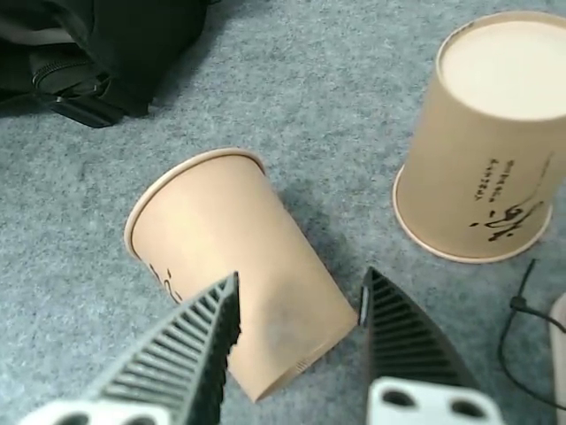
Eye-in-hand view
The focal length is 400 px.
Depth of the surface at column 508, row 385 from the viewer? [cm]
Answer: approx. 17.0 centimeters
Give the range difference of the surface at column 33, row 350 relative to the surface at column 490, row 96. [cm]
Answer: approx. 9.1 centimeters
Tell me the distance between the camera and the surface at column 440, row 306. [cm]
Answer: approx. 19.2 centimeters
What is the depth value of the surface at column 331, row 328? [cm]
Answer: approx. 15.1 centimeters
For the surface at column 442, row 413 and the surface at column 97, row 97, which is farther from the camera?
Answer: the surface at column 97, row 97
Please give distance of the surface at column 331, row 328 from the surface at column 442, row 413. [cm]
Answer: approx. 8.0 centimeters
Distance of the surface at column 440, row 306 relative to the surface at column 33, row 350? [cm]
Answer: approx. 22.0 centimeters
